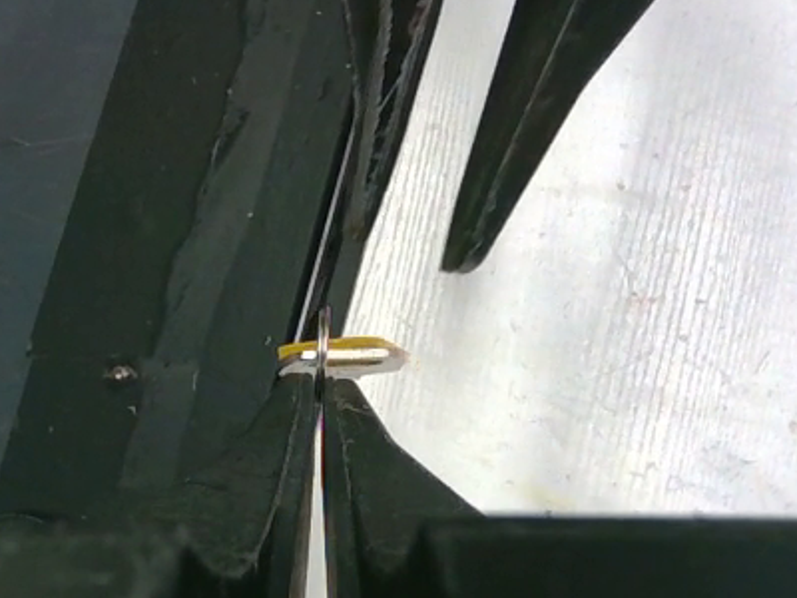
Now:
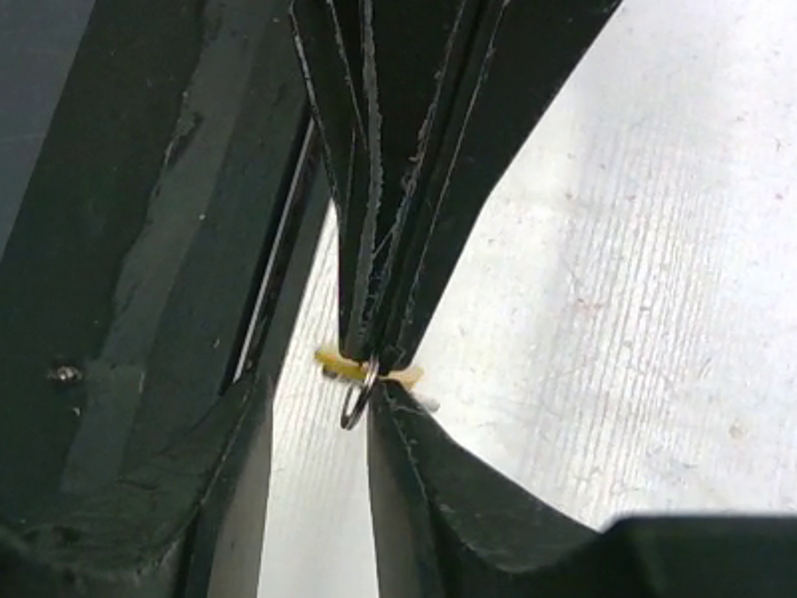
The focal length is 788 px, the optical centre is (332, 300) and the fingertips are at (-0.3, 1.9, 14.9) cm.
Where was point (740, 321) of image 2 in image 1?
out of view
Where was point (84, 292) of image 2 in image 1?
[136, 291]
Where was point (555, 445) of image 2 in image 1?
[609, 440]
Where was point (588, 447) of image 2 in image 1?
[643, 442]
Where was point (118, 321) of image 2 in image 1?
[170, 320]
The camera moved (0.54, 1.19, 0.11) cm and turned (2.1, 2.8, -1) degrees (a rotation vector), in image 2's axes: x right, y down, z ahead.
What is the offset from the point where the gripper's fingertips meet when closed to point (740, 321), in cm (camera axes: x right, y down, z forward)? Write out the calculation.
In image 1: out of view, so can't triangulate
Estimated depth ≈ 33.0 cm
Right of the camera = (x - centre x) × depth / focal length = (740 - 332) × 33.0 / 788 = 17.1 cm
Down from the camera = (y - centre y) × depth / focal length = (321 - 300) × 33.0 / 788 = 0.9 cm
Offset = (right, down, depth) - fingertips = (17.1, 0.9, 33.0) - (-0.3, 1.9, 14.9) = (17.4, -1.0, 18.1) cm
Between the fingers? no
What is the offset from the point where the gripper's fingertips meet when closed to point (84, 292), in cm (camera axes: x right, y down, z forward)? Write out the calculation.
In image 1: (136, 291)
Lens distortion: small
With the camera's turn undone = (136, 291) rotated by (-2.1, -2.8, 1) degrees = (94, 316)
Disparity in y = 316 - 292 = 24 px
Pixels from centre = 316 - 300 = 16 px
Depth = (focal length × move down - pixels from centre × move ahead) / disparity = (788 × 1.19 - 16 × 0.11) / 24 = (937.72 - 1.76) / 24 = 935.96 / 24 = 39.0 cm
Right of the camera = (x - centre x) × depth / focal length = (84 - 332) × 39.0 / 788 = -12.3 cm
Down from the camera = (y - centre y) × depth / focal length = (292 - 300) × 39.0 / 788 = -0.4 cm
Offset = (right, down, depth) - fingertips = (-12.3, -0.4, 39.0) - (-0.3, 1.9, 14.9) = (-12.0, -2.3, 24.1) cm
Between the fingers? no
